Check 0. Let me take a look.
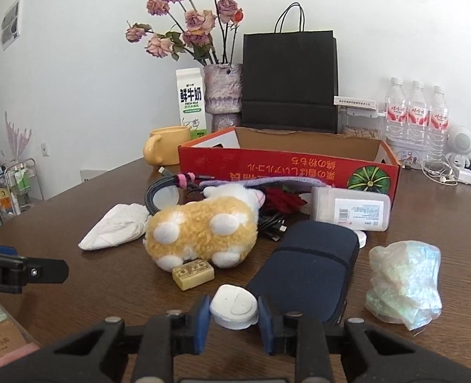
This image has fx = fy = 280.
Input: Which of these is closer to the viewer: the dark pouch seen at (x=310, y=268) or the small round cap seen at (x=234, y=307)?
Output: The small round cap
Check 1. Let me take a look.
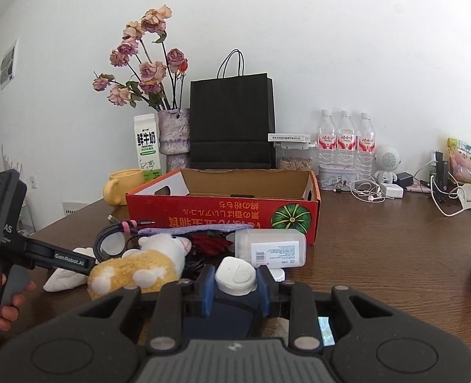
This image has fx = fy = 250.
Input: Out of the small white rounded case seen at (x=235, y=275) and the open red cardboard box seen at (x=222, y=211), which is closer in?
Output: The small white rounded case
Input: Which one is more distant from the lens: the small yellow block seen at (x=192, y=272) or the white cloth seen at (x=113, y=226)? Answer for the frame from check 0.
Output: The white cloth
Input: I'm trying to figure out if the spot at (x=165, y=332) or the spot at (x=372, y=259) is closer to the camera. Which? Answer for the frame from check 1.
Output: The spot at (x=165, y=332)
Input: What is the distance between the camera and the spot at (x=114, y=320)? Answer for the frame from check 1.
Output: Around 6.0 cm
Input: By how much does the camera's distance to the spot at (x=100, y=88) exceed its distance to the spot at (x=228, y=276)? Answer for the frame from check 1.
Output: Around 61.0 cm
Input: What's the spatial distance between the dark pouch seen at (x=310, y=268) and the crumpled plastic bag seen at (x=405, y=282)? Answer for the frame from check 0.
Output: Around 7.5 cm
